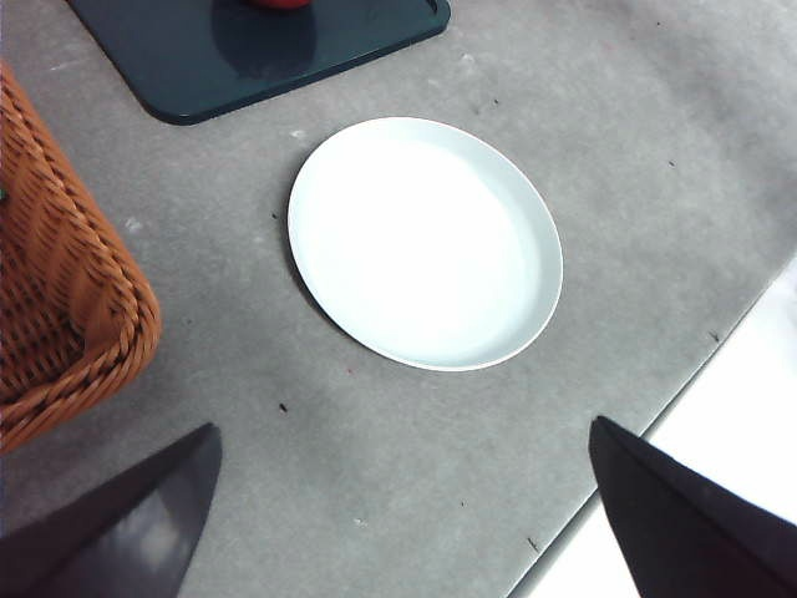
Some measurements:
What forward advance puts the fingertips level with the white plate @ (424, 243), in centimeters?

26.3 cm.

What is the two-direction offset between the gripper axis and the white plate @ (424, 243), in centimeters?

Right 1.0 cm, then down 2.6 cm.

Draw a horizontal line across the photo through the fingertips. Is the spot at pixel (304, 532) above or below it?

Below.

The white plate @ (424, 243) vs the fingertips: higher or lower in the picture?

Higher.

